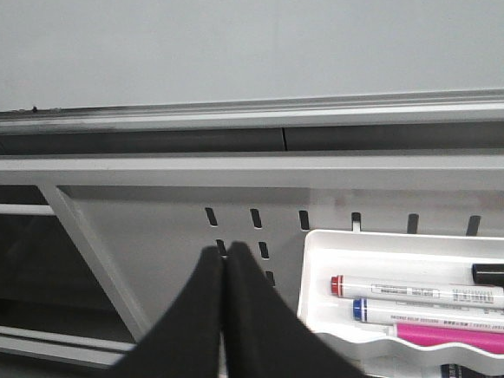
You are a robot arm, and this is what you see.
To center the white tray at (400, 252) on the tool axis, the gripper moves 5.3 inches to the right and 4.5 inches down.
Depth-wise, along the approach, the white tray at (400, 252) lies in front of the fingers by 7.3 inches.
